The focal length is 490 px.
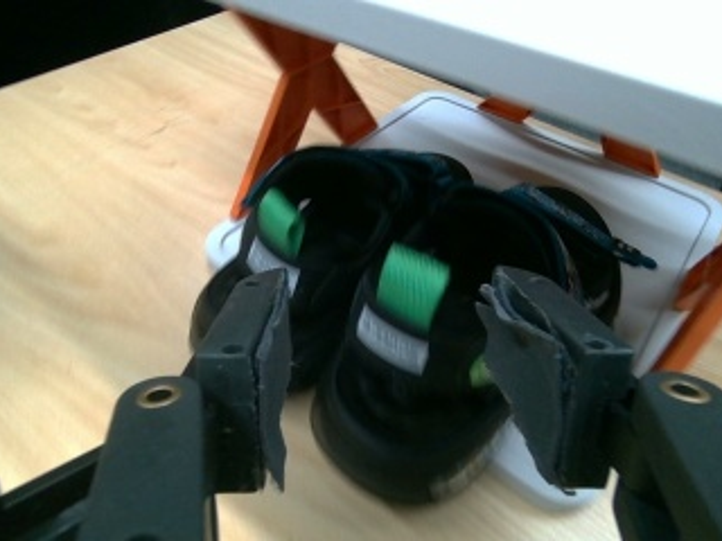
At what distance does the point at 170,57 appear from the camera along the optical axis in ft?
1.555

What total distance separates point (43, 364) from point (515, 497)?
23.2cm

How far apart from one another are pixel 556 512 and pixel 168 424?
0.646 feet

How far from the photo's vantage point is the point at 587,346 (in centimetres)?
7.3

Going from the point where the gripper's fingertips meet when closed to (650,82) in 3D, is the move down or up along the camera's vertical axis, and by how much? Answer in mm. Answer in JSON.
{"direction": "up", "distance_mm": 45}

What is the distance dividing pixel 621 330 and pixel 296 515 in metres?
0.185

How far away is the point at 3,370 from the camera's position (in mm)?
238

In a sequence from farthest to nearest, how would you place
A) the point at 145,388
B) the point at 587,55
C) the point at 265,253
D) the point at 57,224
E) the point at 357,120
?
1. the point at 357,120
2. the point at 57,224
3. the point at 265,253
4. the point at 587,55
5. the point at 145,388

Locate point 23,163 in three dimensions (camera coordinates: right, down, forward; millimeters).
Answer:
(-248, -79, 352)

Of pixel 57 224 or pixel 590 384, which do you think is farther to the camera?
pixel 57 224

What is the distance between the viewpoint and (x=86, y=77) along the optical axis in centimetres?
44.0

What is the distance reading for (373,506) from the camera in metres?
0.203

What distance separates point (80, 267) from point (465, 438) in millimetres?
239

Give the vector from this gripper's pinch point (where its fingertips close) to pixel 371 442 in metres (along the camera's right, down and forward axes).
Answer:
(-0.002, 0.057, 0.067)

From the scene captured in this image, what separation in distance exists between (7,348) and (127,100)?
25.4cm

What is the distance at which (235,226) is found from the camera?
11.79 inches

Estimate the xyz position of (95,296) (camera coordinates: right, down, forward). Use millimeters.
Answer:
(-149, 15, 272)

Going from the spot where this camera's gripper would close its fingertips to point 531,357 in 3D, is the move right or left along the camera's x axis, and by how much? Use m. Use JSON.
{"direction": "right", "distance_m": 0.024}

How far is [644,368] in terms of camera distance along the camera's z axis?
0.242 meters

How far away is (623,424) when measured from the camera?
0.071 metres

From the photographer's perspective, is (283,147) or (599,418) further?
(283,147)

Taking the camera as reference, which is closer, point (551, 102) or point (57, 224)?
point (551, 102)

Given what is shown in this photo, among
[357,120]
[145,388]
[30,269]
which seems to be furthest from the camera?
[357,120]

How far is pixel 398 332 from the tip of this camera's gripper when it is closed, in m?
0.066

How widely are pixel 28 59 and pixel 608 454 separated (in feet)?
2.005

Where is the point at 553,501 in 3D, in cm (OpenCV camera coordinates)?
(7.8, 9.3, 19.8)

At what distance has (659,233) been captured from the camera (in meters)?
0.312
